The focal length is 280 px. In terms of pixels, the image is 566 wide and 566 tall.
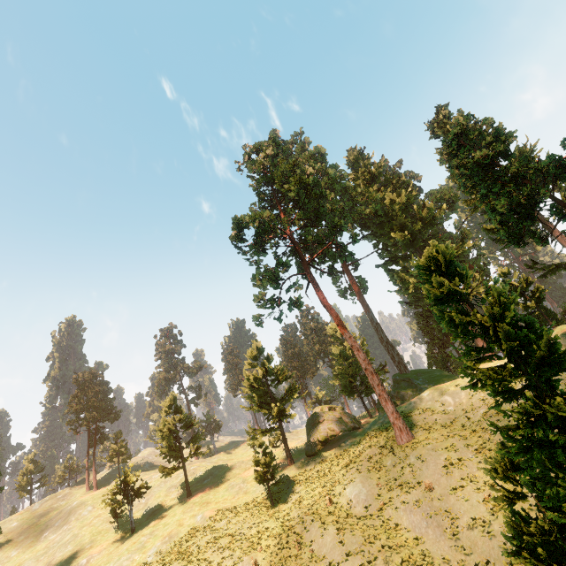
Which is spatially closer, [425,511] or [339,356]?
[425,511]

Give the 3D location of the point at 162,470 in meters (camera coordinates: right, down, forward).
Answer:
(-16.12, 25.09, 37.78)

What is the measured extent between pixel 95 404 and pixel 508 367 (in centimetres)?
7308

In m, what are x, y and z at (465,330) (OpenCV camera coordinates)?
(6.94, 1.80, 10.75)

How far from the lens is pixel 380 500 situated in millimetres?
23250

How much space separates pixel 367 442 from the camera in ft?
105

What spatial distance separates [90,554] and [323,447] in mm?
29955

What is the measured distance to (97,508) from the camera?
4553 cm

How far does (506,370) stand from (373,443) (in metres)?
26.2

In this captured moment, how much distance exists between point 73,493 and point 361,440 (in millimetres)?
62679

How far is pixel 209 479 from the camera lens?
141ft

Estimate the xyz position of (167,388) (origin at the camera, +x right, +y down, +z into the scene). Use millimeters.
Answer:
(-28547, 26141, 70000)

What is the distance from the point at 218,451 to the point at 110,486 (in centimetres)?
2711

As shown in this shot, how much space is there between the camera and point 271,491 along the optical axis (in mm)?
31797

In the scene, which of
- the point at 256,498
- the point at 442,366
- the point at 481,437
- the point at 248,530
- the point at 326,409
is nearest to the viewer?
the point at 481,437

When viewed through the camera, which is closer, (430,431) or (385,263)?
(430,431)

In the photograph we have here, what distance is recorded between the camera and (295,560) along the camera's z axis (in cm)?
2067

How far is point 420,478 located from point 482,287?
30378 millimetres

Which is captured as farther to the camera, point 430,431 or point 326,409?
point 326,409

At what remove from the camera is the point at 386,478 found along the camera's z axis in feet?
81.4

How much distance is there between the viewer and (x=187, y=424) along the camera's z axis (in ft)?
143

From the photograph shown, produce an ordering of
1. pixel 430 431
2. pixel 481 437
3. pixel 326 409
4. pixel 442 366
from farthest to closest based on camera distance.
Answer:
pixel 326 409
pixel 442 366
pixel 430 431
pixel 481 437

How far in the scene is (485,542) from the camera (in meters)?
17.1
